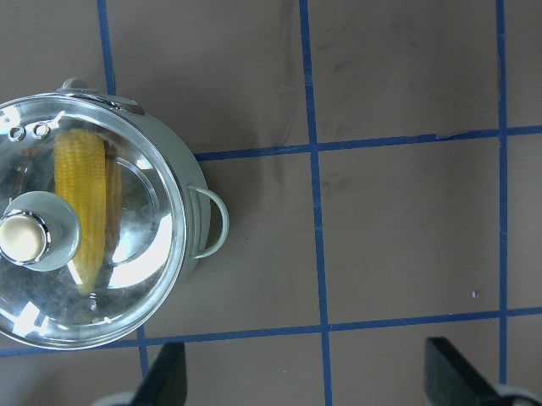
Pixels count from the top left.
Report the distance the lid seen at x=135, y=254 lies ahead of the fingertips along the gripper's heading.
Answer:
9.5 inches.
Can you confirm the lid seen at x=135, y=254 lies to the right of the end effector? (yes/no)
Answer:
No.
